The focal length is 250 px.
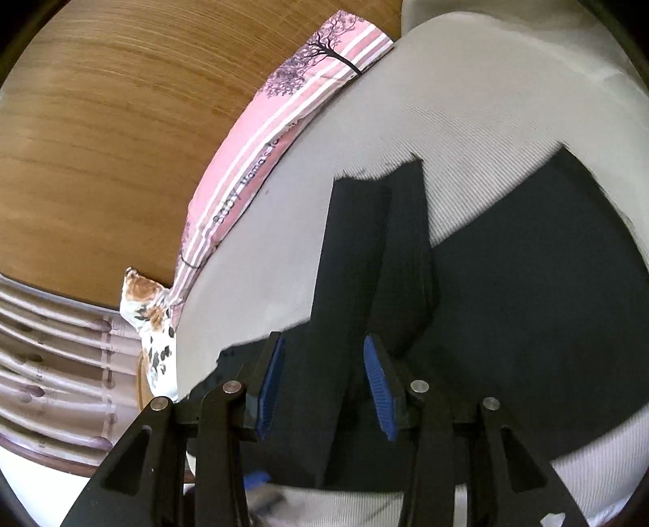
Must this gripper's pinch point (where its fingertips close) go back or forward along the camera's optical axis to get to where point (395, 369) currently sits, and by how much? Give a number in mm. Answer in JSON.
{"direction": "back", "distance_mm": 46}

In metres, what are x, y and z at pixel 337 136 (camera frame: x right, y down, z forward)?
(0.020, -0.185, 0.299)

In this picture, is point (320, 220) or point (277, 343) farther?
point (320, 220)

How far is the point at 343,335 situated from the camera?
0.212 m

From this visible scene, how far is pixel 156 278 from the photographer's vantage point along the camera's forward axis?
2.989 feet

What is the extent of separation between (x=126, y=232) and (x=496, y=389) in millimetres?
988

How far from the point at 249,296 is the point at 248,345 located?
7.7cm

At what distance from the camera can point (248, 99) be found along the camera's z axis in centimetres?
44.7

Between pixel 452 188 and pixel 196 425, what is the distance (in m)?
0.210

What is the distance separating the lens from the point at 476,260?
0.146m

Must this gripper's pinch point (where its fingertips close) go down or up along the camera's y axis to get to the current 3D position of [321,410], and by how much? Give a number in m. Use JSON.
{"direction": "down", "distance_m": 0.088}

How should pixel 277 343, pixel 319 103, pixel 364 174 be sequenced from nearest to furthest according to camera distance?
pixel 277 343, pixel 364 174, pixel 319 103

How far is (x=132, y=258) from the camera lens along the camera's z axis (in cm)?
77.7

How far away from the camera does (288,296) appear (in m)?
0.300

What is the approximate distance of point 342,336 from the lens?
8.34 inches

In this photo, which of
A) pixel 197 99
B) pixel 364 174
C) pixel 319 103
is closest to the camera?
pixel 364 174

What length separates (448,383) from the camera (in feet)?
0.461

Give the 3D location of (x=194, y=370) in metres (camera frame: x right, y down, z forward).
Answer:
(-0.329, 0.247, 0.553)

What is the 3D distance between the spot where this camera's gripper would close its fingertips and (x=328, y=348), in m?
0.094

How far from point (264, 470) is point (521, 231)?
1.227 feet

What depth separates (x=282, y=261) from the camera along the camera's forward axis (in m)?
0.327

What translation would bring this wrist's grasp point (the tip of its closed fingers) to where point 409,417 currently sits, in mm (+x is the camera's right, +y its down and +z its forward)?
(25, 7, -65)

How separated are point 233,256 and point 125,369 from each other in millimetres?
1145

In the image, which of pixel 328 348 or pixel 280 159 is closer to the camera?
pixel 328 348

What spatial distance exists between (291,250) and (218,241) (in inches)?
12.56

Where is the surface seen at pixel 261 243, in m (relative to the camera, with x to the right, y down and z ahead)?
(-0.098, -0.051, 0.388)
